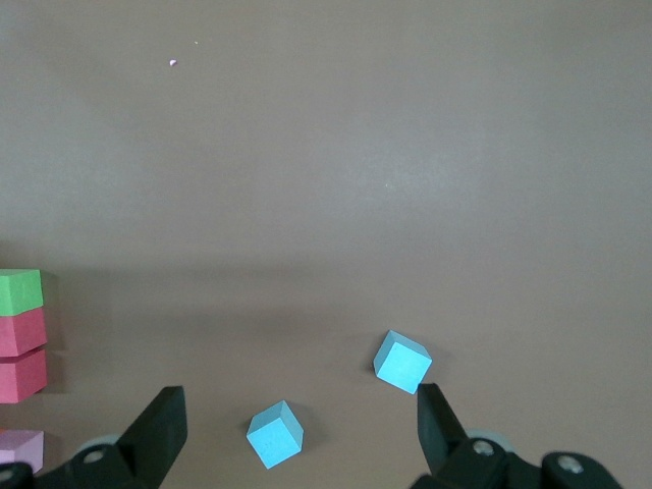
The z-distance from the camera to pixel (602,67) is 0.58m.
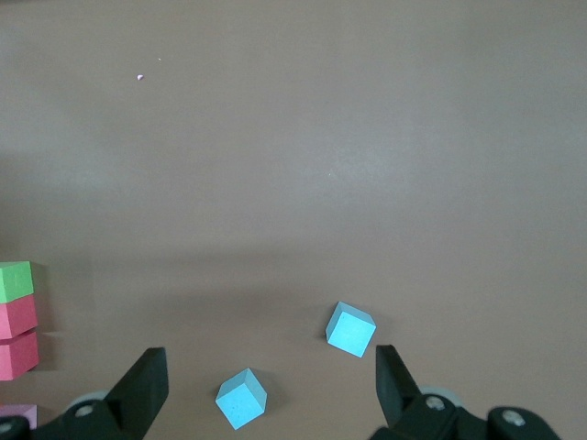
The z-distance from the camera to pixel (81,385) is 0.65m.
